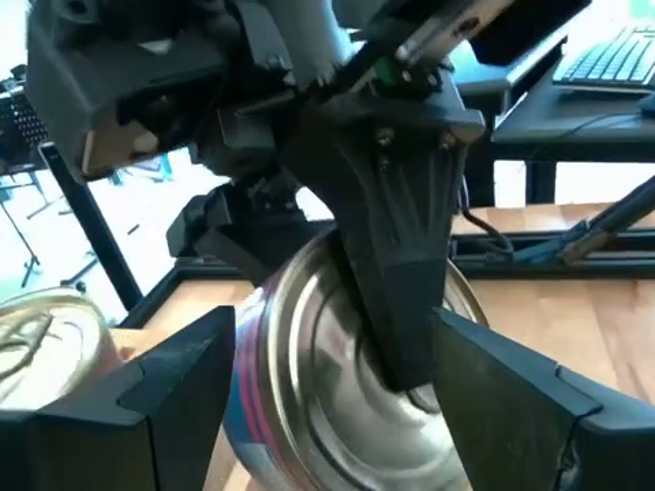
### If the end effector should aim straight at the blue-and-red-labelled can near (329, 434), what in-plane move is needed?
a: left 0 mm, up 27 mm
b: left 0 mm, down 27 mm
b

